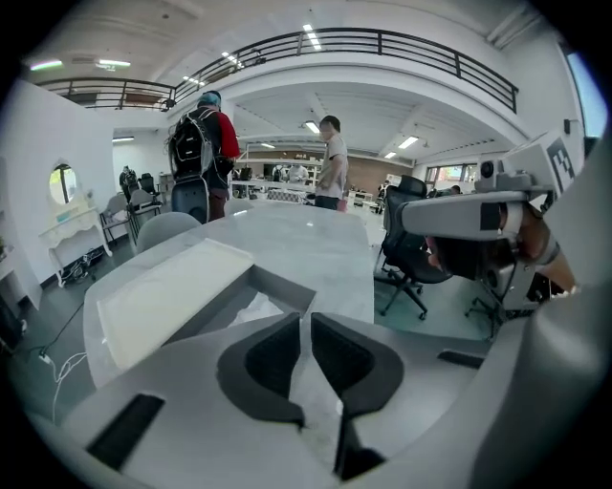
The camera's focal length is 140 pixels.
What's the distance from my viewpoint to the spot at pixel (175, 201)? 0.81m
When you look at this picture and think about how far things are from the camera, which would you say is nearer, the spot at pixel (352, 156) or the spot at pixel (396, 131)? the spot at pixel (396, 131)
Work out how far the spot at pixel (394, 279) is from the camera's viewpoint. 1.42m
